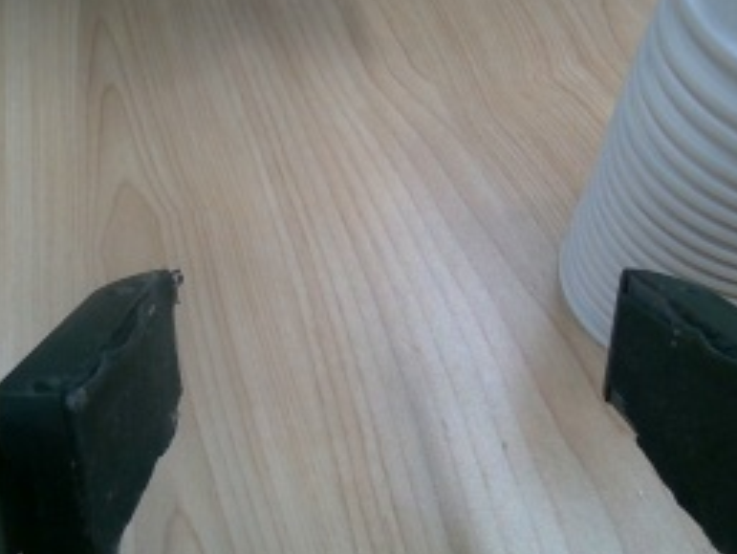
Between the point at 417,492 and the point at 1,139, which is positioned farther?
the point at 1,139

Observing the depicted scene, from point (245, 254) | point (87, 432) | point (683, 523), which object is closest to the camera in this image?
point (87, 432)

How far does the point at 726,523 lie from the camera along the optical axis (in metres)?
0.076

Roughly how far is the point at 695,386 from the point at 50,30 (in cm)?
31.3

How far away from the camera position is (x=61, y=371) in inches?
2.66

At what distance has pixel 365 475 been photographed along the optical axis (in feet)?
0.580

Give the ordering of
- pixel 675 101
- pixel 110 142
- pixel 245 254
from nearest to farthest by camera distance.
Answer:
pixel 675 101
pixel 245 254
pixel 110 142

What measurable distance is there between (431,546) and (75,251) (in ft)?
0.517

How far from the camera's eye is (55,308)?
0.209 meters

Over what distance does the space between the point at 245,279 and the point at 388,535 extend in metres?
0.095

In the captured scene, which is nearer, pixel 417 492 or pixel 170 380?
pixel 170 380

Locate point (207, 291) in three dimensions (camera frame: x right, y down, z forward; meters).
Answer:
(-0.055, 0.005, 0.211)

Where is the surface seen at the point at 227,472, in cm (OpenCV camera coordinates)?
(-4.1, 5.7, 17.9)

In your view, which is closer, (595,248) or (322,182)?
(595,248)

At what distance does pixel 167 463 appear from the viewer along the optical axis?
0.181 m

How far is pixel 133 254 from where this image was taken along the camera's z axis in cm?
22.0

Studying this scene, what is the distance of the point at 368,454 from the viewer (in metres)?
0.180

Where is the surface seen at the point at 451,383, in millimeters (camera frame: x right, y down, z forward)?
(25, 32, 190)

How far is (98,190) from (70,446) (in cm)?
19.3

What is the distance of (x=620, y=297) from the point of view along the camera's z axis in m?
0.096

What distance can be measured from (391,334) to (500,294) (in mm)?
38

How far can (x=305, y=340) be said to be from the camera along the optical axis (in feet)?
0.655
